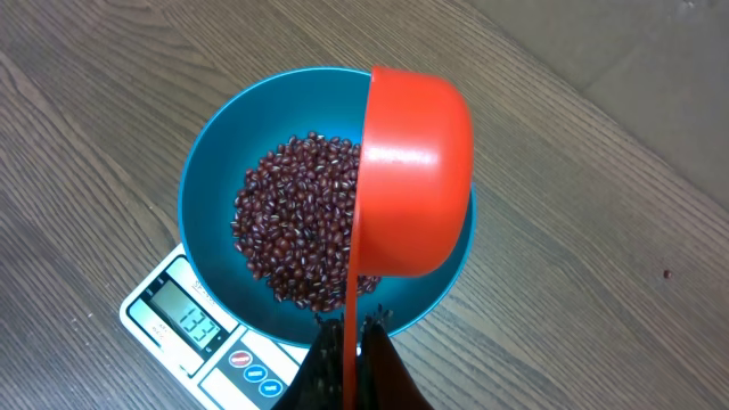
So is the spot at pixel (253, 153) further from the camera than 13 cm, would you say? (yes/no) Yes.
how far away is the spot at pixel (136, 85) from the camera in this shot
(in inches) 12.8 in.
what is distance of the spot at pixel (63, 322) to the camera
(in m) 0.263 m.
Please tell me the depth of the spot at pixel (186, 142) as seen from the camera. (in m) 0.314 m.
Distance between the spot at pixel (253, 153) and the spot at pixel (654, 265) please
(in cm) 36.0 cm.
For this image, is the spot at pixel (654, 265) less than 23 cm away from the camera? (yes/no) No.
